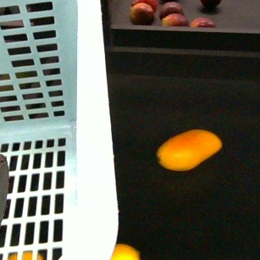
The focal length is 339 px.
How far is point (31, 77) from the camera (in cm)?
35.6
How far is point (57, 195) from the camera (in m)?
0.354
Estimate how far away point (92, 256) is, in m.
0.130
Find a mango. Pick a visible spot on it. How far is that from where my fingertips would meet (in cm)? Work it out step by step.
Where the fingertips would meet: at (145, 169), depth ≈ 10.0 cm
Mango: at (190, 148), depth ≈ 53.2 cm
Forward = object depth - fingertip depth = 53.2 - 10.0 = 43.2 cm
Right of the fingertips ≈ 10.5 cm
Down from the fingertips ≈ 6.4 cm
Straight-line distance = √(forward² + right² + down²) = √(43.2² + 10.5² + 6.4²) = 44.9 cm
